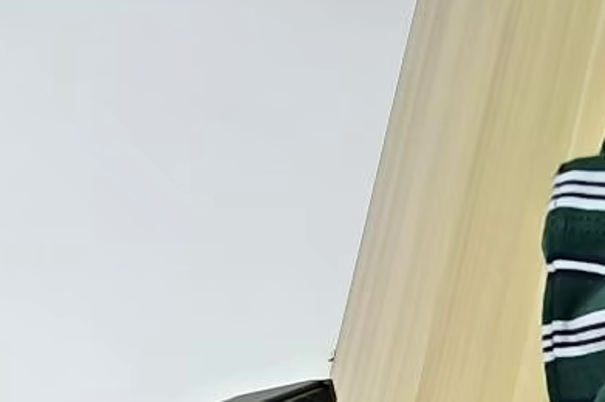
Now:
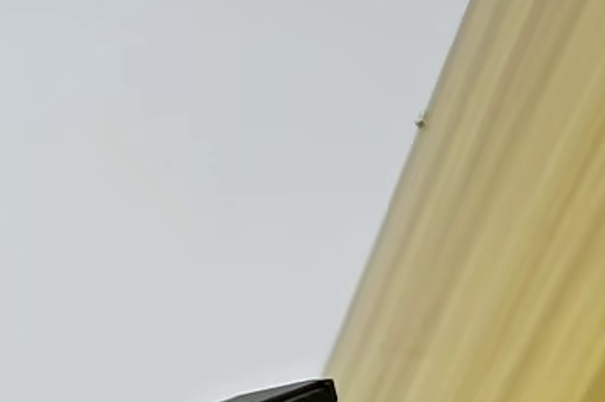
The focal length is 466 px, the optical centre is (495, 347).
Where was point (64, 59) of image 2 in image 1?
out of view
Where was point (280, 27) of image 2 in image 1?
[169, 307]
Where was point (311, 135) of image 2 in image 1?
[206, 377]
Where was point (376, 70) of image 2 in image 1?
[255, 316]
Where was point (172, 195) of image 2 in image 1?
out of view
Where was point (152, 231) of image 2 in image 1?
out of view
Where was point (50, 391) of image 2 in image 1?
out of view
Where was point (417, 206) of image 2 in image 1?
out of view
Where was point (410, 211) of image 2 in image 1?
out of view
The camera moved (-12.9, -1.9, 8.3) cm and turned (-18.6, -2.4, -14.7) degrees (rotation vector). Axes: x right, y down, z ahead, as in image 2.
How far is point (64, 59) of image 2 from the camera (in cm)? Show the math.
Match in image 1: out of view, so can't triangulate
Depth by eye: about 43.4 cm
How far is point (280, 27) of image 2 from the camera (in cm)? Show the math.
Match in image 1: (169, 307)
Lens distortion: small
Without the rotation = (169, 307) rotated by (18.6, 2.4, 14.7) degrees = (204, 59)
Shift in x = 204 - 280 = -76 px
Pixels from centre = 204 - 495 = -291 px
Depth = (focal length * move right - pixels from centre * move ahead) / shift = (466 * (-12.9) - (-291) * 8.3) / (-76) = (-6011.4 - (-2415.3)) / (-76) = -3596.1 / (-76) = 47.3 cm
